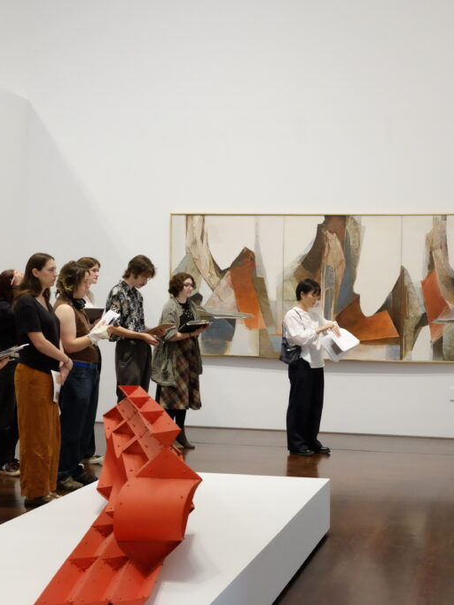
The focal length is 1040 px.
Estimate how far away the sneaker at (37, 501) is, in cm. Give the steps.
Opposite edges: (23, 502), (54, 497)
Real size parallel to the image plane ~ 21.5 cm
Size in the image = sqrt((54 - 23)**2 + (502 - 497)**2) = 31 px
Depth = focal length * real size / size in the image = 1040 * 21.5 / 31 = 721.3 cm
